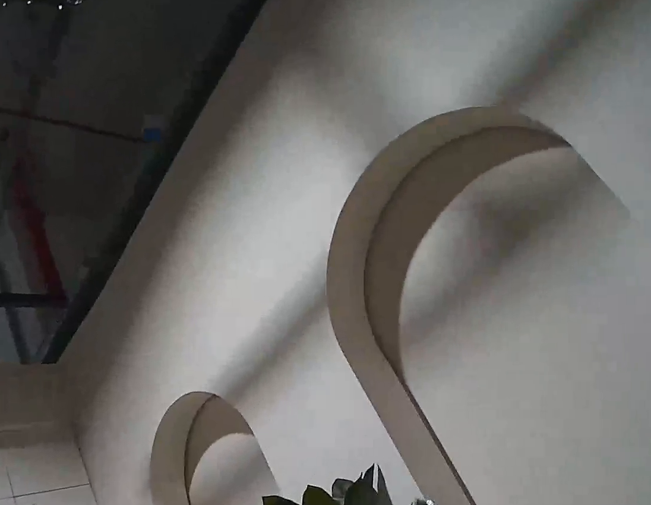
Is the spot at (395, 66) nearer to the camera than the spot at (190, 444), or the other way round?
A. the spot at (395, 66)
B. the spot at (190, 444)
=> A
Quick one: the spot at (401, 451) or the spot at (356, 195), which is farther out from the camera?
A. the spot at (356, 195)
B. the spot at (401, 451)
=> A
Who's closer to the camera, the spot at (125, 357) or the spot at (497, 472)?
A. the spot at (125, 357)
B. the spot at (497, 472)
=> B
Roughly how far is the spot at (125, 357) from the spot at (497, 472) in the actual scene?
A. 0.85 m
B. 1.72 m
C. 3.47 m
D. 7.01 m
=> B
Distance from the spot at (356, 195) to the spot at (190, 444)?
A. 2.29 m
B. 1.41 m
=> B
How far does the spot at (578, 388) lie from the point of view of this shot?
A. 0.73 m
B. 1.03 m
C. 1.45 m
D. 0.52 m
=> C
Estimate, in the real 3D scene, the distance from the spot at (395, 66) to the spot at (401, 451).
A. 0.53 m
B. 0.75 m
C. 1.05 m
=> C
